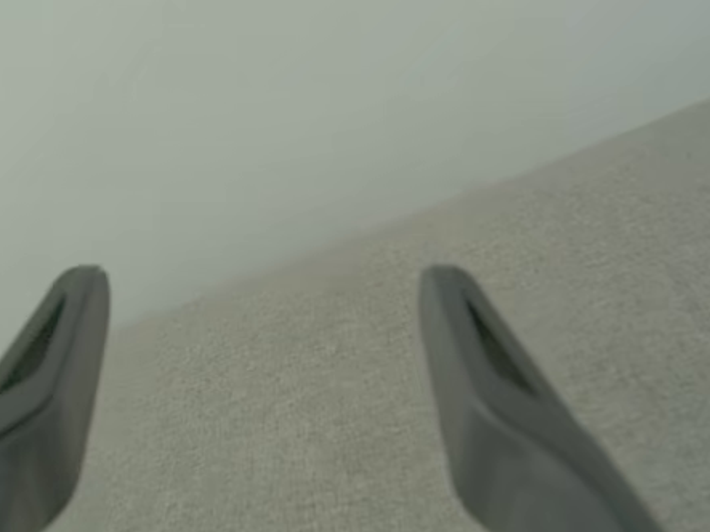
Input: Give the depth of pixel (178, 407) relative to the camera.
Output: Pixel (178, 407) sits about 0.388 meters away.
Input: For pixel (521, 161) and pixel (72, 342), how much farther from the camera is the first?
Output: It's 0.572 meters farther away.
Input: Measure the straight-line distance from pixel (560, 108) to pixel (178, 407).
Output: That's roughly 0.407 meters.
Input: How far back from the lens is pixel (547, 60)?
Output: 0.620 meters.
